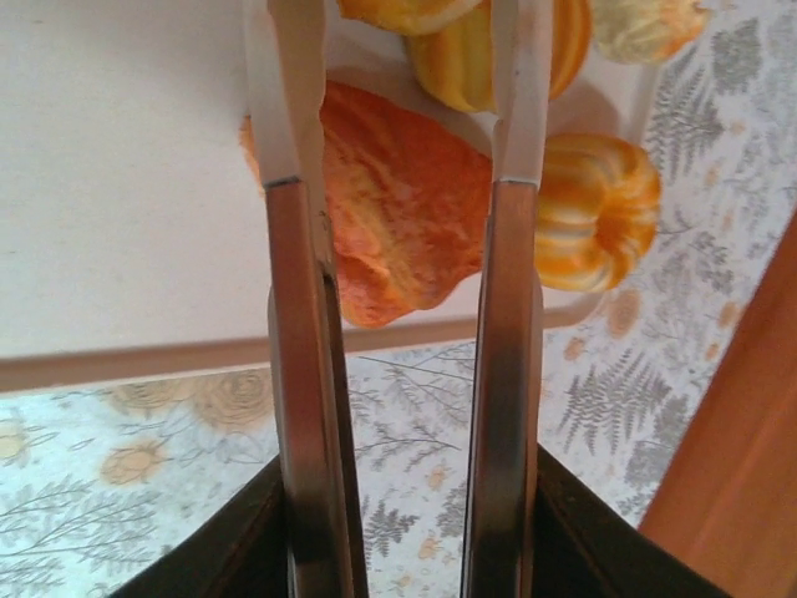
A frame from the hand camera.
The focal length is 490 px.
(1) What horizontal direction, left or right, takes the tray near (126, 187) to the orange pastry in this picture?
A) right
B) left
Solution: A
(2) Moving the gripper 20 cm ahead, are its fingertips left short of the orange pastry?
A) No
B) Yes
Solution: A
